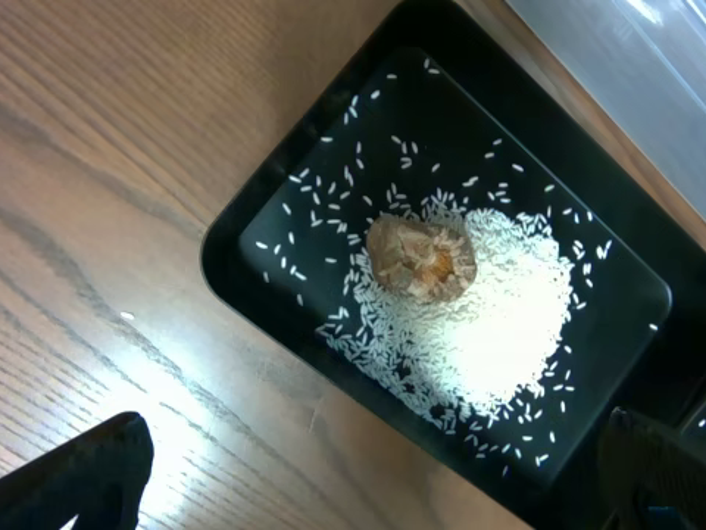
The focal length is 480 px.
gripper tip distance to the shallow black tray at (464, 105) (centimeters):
23.1
